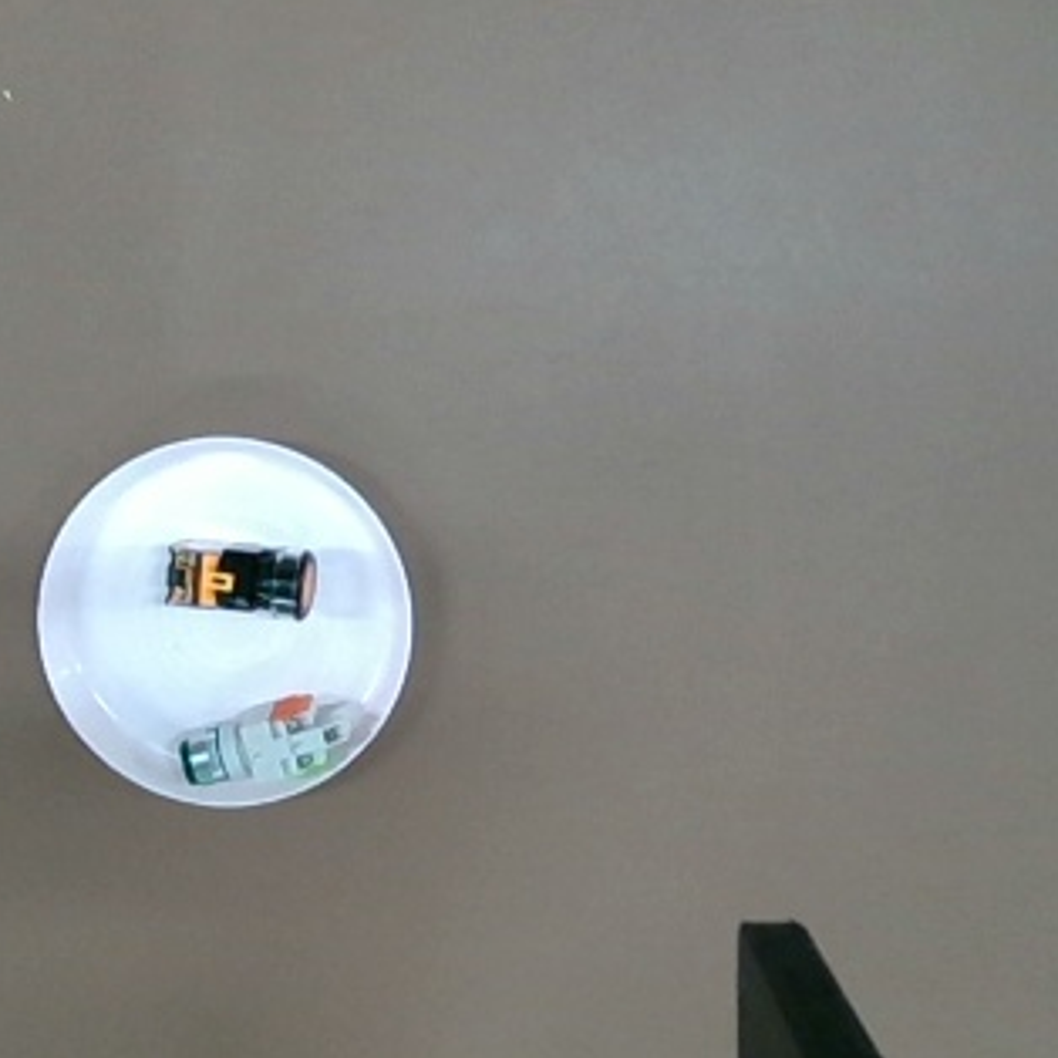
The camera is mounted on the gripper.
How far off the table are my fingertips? 19.3 in
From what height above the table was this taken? 25.5 in
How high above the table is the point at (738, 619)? 0.0 in
